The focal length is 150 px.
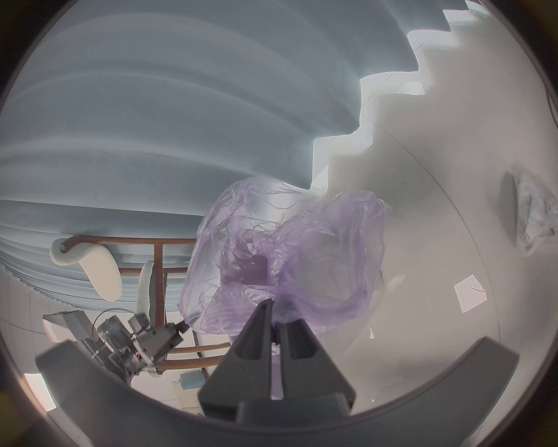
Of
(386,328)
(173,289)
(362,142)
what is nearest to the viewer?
(386,328)

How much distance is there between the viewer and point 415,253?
0.20 meters

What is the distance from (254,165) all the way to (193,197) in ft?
0.66

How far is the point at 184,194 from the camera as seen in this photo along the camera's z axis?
344 millimetres

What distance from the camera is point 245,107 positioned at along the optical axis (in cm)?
24.0

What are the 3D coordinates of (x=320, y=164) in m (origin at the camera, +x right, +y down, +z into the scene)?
(0.113, -0.162, 0.382)

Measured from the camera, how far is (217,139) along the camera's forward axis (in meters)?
0.22

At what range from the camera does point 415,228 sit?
20.7 centimetres

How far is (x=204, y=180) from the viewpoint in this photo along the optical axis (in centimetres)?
35.8

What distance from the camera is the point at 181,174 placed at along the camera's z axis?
0.32m

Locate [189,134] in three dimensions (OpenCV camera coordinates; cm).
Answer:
(-14.2, -14.2, 19.6)

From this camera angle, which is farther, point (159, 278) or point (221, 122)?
point (159, 278)

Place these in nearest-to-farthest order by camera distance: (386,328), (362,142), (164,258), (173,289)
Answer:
(386,328)
(362,142)
(164,258)
(173,289)

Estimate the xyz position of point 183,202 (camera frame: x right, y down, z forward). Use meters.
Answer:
(-0.245, -0.057, 0.350)

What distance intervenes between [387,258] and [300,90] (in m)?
0.32

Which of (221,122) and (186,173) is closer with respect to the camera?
(221,122)

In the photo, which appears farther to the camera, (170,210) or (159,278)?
(159,278)

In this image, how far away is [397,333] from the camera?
0.20 meters

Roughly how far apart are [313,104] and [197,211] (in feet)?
1.21

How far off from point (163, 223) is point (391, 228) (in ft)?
1.98

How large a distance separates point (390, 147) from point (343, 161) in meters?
0.11

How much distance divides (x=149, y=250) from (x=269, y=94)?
686 mm

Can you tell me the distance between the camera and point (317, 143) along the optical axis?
36.0 centimetres
